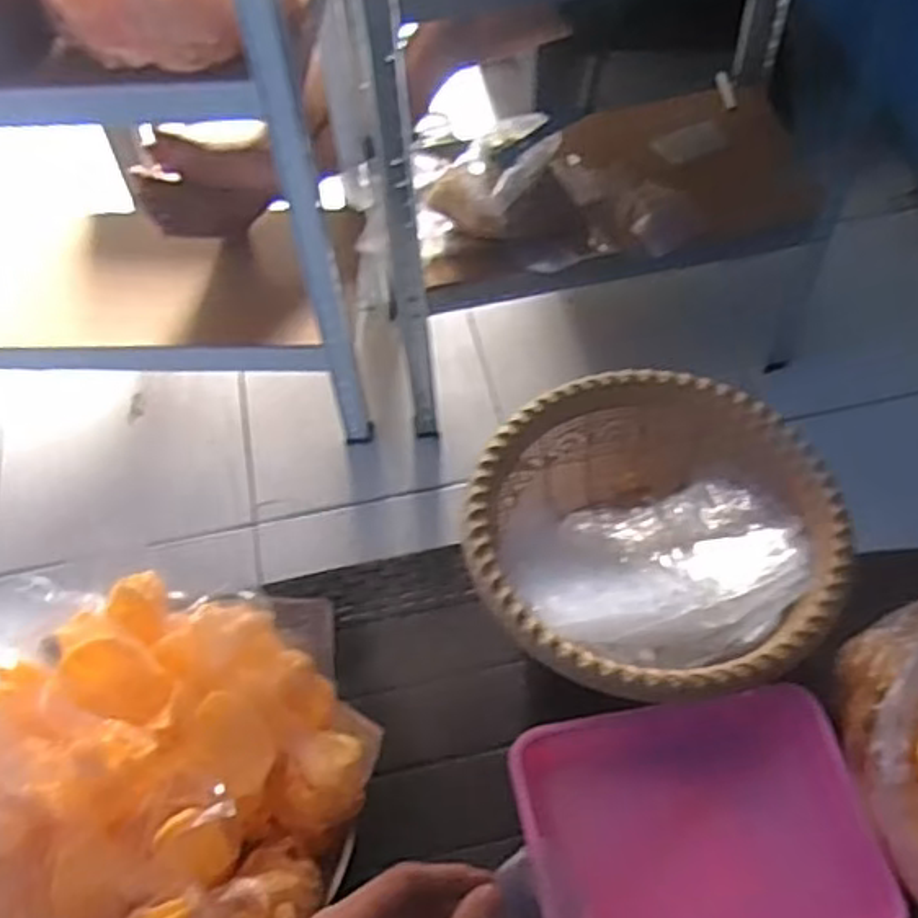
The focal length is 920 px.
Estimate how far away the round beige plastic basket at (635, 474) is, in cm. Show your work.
Opposite edges: (459, 535), (852, 535)
Physical size: about 30.9 cm
Size in the image = 852 - 459 = 393 px
Depth = focal length * physical size / size in the image = 920 * 30.9 / 393 = 72.3 cm
